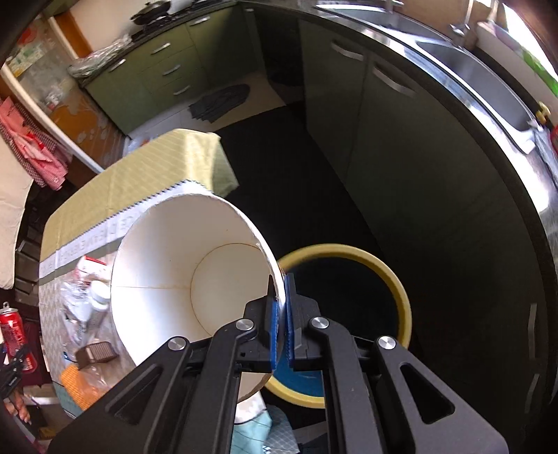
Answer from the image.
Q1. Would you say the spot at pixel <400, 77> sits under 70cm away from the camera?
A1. Yes.

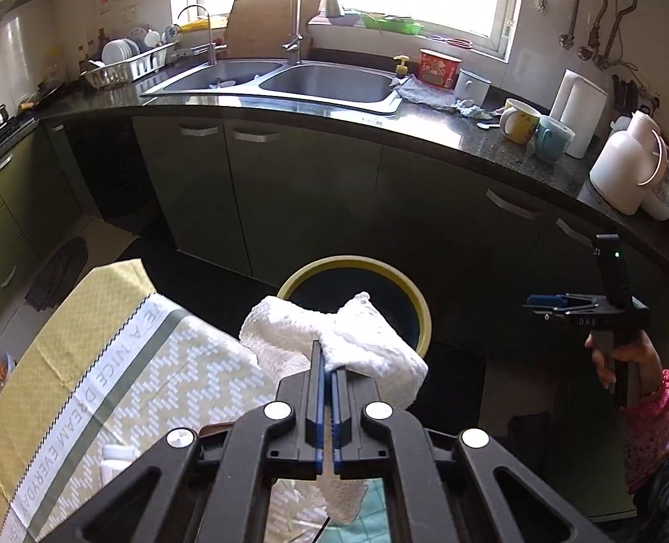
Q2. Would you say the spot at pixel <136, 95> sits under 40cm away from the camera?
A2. No.

